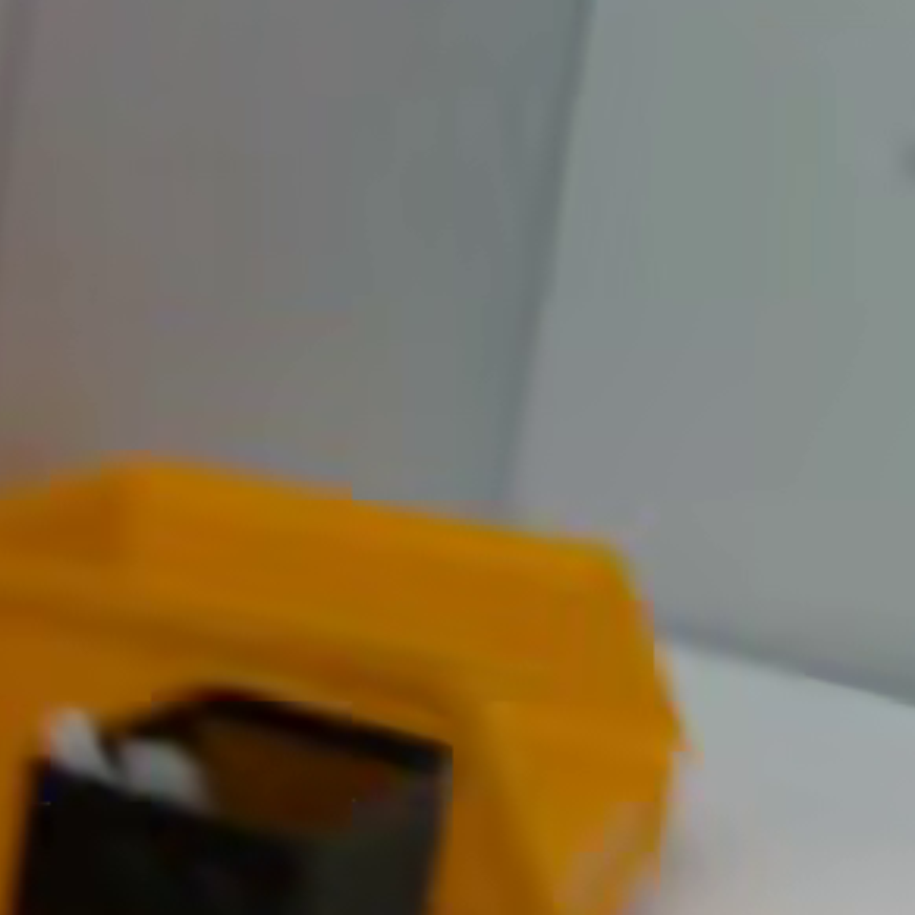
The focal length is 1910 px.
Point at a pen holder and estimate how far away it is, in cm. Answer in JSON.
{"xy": [224, 850], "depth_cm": 41.3}
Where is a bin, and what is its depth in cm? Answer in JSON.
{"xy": [287, 661], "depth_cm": 52.5}
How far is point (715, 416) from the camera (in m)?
0.99
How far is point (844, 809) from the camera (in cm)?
80.0
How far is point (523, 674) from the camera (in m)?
0.65
